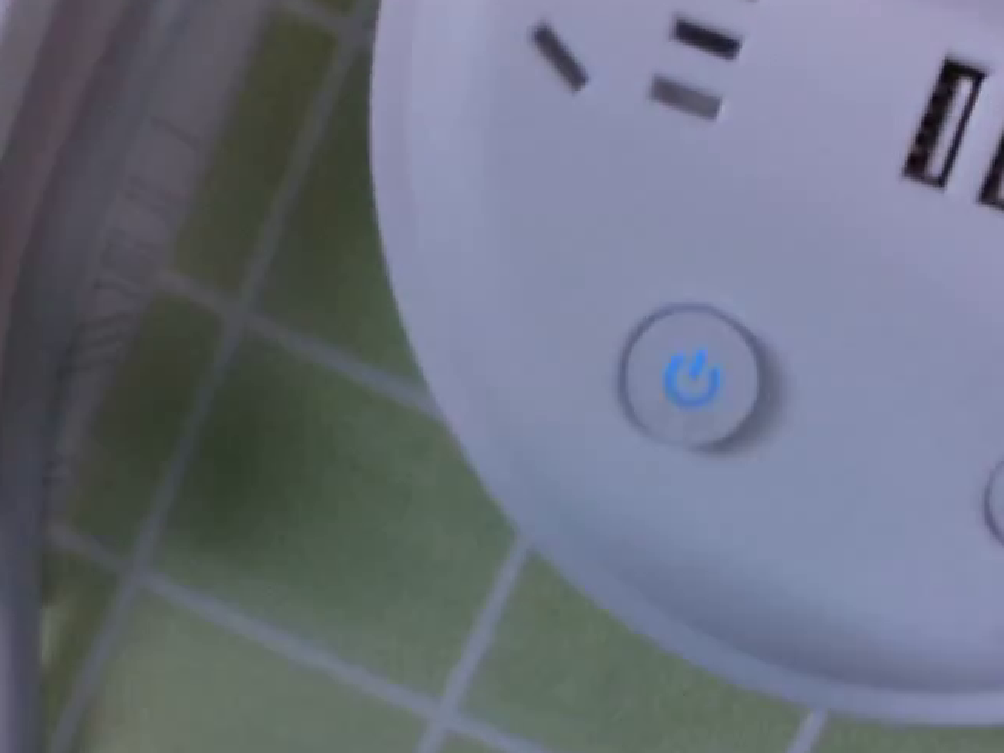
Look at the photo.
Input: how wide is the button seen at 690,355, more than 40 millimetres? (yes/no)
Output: No.
